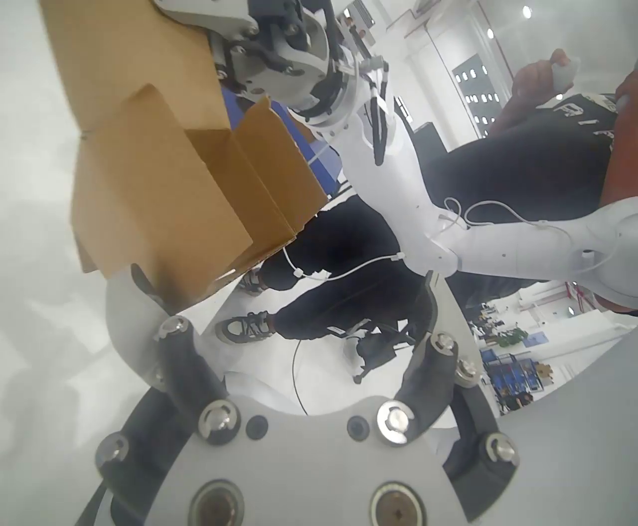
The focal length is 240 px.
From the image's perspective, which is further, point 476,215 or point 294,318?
point 294,318

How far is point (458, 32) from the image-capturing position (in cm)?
492.9

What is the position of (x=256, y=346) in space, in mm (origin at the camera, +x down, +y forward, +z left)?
(419, 1191, 267)

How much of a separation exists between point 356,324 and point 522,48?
7.263 metres

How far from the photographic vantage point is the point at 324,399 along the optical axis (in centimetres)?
143.5

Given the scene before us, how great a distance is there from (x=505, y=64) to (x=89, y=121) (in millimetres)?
7938

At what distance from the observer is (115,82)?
0.299 feet

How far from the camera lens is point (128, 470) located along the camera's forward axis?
57mm

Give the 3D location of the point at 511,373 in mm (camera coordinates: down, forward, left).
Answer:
(2504, 5125, -4569)

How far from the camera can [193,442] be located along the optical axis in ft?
0.180

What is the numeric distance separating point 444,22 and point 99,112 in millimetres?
7873

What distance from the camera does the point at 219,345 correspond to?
3.407 ft

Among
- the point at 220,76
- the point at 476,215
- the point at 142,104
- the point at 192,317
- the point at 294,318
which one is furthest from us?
the point at 294,318

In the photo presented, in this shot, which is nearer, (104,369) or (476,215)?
(104,369)

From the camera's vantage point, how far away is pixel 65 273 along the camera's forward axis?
0.725 feet

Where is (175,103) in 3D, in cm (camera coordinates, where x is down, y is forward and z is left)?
(-7.8, 11.2, 6.6)

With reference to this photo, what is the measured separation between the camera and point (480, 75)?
5157mm

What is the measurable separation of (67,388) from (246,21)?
30.3 cm

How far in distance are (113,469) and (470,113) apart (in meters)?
7.703

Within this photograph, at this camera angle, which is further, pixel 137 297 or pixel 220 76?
pixel 220 76

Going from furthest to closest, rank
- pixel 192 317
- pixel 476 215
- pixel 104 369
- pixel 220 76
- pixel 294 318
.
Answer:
pixel 294 318
pixel 476 215
pixel 192 317
pixel 104 369
pixel 220 76

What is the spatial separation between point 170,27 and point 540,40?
7.221 m

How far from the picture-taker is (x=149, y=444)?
2.57 inches
